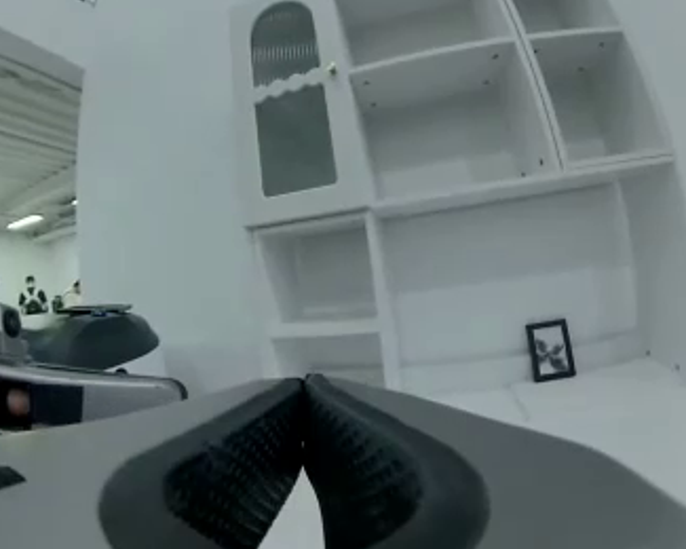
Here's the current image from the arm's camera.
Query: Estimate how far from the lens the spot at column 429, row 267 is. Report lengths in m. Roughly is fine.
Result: 0.92 m
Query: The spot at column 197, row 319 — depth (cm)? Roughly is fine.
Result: 112 cm
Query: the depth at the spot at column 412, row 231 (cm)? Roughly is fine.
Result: 92 cm
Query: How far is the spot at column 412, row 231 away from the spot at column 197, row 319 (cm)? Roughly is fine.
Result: 83 cm
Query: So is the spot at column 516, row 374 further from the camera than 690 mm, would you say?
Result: yes
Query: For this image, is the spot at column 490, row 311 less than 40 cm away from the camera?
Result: no
